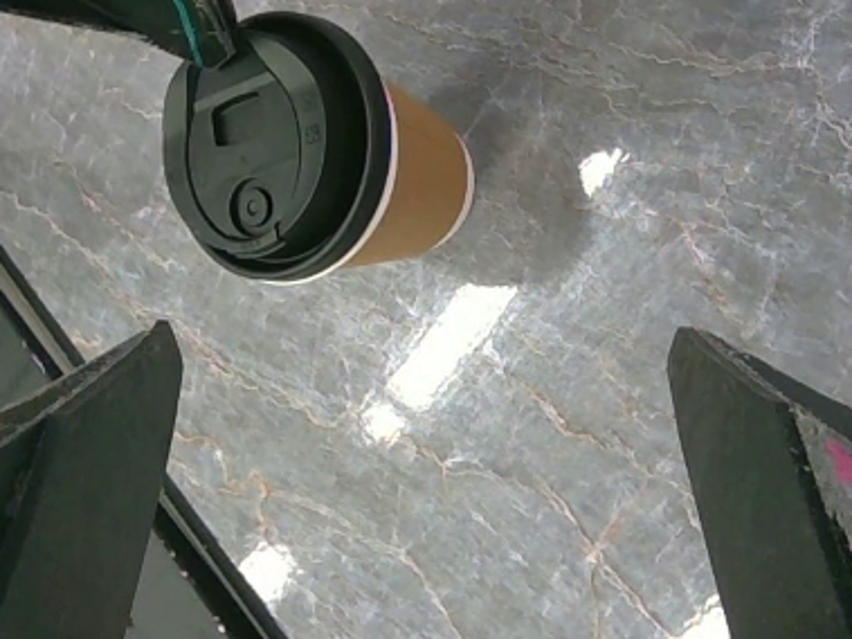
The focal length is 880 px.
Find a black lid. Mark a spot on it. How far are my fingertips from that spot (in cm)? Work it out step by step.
Where the fingertips would meet: pixel (423, 354), depth ~ 14.9 cm
Black lid: pixel (282, 133), depth ~ 27.2 cm
Ahead = object depth - fingertip depth = 27.2 - 14.9 = 12.3 cm
Right of the fingertips ~ -4.5 cm
Down from the fingertips ~ -5.1 cm
Distance = sqrt(ahead**2 + right**2 + down**2) = sqrt(12.3**2 + (-4.5)**2 + (-5.1)**2) = 14.1 cm
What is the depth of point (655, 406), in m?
0.332
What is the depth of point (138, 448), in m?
0.130
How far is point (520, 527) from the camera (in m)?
0.353
